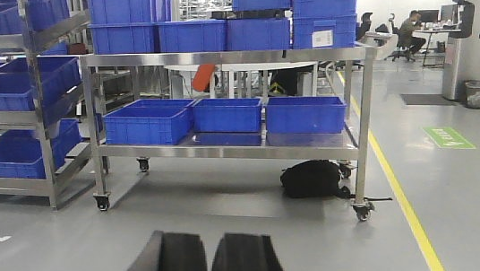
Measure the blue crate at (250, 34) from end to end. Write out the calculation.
Actual span ~ 30.2 cm
Endpoints: (227, 35), (289, 33)
Apparent span = sqrt((289 - 227)**2 + (35 - 33)**2) = 62 px
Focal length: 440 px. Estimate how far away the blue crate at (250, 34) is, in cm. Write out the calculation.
Depth = focal length * actual span / apparent span = 440 * 30.2 / 62 = 214.3 cm
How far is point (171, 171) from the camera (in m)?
2.974
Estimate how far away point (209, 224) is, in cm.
221.7
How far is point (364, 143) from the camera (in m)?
2.128
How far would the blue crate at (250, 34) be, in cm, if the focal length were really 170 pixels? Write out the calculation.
Depth = focal length * actual span / apparent span = 170 * 30.2 / 62 = 82.8 cm
